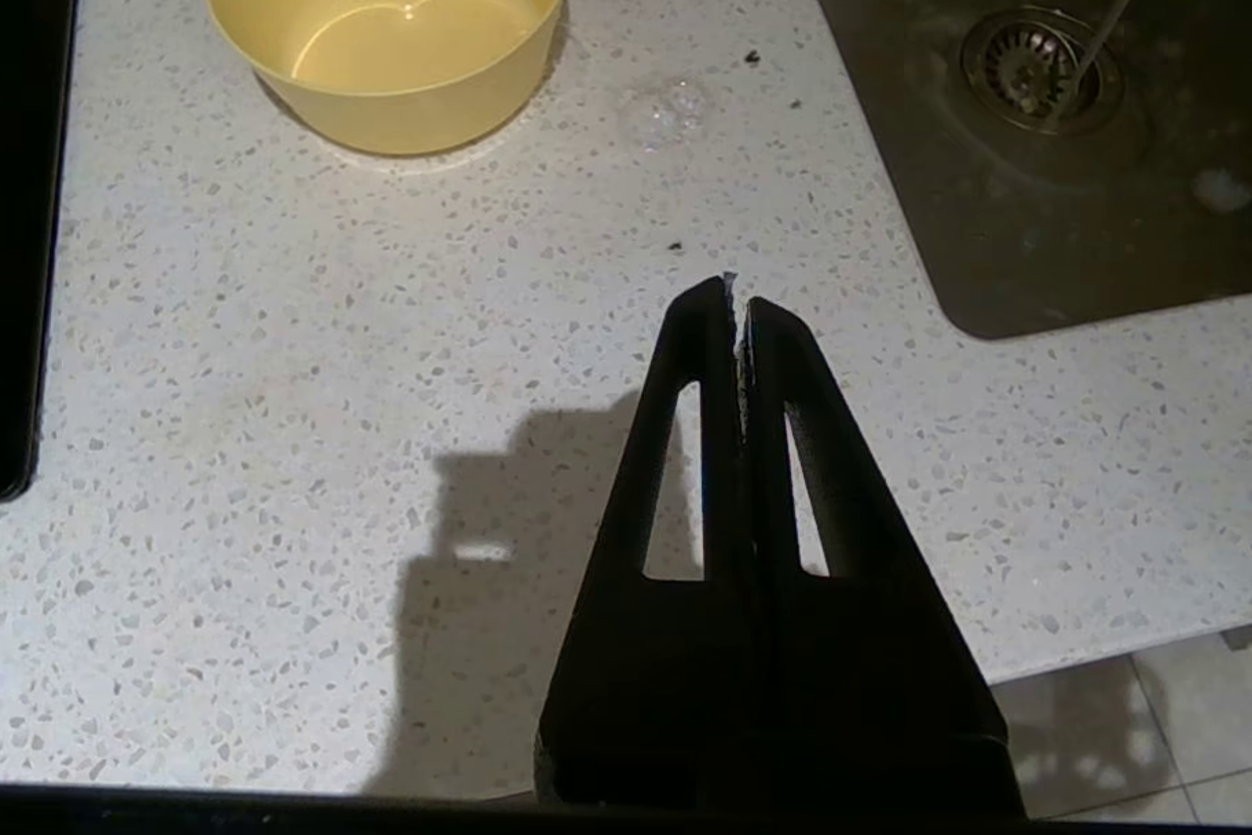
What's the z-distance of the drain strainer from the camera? I'd estimate 652 millimetres.
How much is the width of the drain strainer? Probably around 114 millimetres.
